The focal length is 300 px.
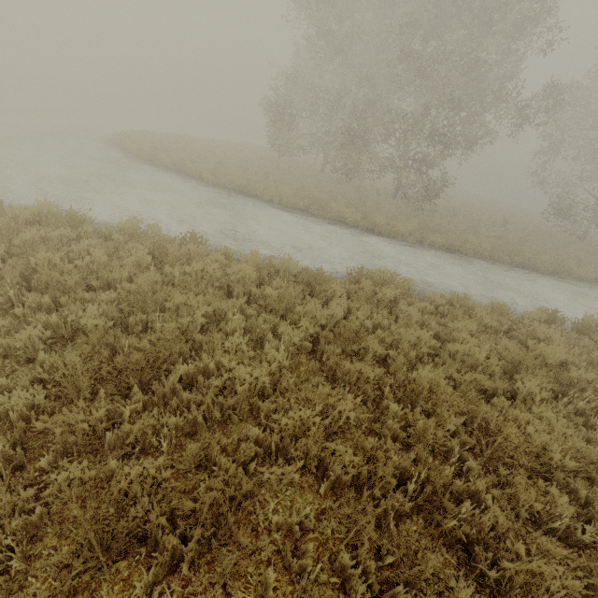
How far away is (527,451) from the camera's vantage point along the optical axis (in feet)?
12.7

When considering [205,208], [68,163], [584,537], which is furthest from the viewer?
[68,163]

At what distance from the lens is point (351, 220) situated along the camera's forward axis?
14242 millimetres

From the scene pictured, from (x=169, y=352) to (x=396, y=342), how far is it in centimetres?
390

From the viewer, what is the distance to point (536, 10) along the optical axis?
13844 mm

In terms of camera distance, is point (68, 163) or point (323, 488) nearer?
point (323, 488)

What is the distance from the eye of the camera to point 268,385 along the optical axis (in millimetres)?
3787

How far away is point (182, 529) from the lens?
2.51 m

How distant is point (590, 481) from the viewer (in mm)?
4164

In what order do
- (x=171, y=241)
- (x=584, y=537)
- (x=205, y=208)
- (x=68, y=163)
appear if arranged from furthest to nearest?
(x=68, y=163) > (x=205, y=208) > (x=171, y=241) > (x=584, y=537)

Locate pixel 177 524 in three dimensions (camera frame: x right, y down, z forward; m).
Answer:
(-1.02, 1.90, 2.52)

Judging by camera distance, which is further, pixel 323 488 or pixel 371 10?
pixel 371 10

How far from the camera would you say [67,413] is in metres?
2.73

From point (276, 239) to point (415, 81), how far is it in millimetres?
12527

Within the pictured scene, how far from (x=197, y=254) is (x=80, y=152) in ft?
47.4

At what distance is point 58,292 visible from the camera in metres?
4.75

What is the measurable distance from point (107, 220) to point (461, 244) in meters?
14.8

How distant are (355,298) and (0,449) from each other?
599 cm

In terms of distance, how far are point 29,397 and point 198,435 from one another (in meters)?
1.77

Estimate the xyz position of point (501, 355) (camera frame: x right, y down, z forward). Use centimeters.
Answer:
(411, 115, 608)

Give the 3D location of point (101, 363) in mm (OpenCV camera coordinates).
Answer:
(-2338, 768, 3537)

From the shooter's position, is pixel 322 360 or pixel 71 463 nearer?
pixel 71 463

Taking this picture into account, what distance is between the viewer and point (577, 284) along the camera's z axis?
1418 centimetres
